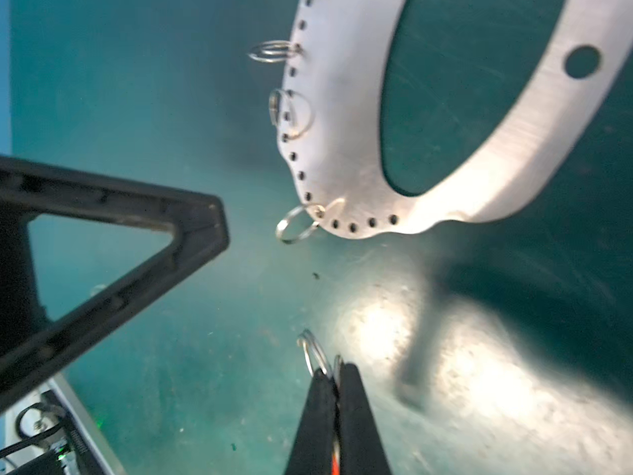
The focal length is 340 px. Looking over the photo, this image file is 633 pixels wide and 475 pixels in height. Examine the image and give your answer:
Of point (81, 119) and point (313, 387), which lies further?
point (81, 119)

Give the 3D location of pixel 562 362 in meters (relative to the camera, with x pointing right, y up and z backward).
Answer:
(0.075, -0.035, -0.106)

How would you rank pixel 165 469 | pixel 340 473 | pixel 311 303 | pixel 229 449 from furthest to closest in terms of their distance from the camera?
pixel 165 469 > pixel 229 449 > pixel 311 303 > pixel 340 473

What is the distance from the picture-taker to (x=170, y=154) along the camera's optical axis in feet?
0.74

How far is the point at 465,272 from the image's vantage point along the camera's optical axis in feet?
0.39

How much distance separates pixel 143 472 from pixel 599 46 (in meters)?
0.38

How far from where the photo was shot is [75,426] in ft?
1.31

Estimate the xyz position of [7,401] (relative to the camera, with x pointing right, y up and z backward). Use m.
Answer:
(-0.067, -0.032, -0.083)

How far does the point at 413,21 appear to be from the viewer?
0.12 meters

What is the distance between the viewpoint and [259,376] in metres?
0.20

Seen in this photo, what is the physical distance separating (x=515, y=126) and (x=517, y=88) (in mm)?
11

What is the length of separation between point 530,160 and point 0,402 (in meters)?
0.15

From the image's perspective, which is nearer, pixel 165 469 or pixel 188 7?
pixel 188 7

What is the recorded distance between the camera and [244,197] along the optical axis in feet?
0.61

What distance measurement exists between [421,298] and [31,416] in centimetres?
49.2

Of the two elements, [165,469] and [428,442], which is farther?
[165,469]

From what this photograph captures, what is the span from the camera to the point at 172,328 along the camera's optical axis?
0.25 meters

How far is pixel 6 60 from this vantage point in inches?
17.14

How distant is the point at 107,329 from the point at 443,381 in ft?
0.36

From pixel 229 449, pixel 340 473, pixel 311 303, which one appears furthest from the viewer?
pixel 229 449

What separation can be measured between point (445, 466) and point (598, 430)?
5.4 cm

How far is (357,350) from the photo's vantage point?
0.15 m

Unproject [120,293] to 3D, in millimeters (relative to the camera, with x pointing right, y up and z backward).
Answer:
(-50, -13, -92)
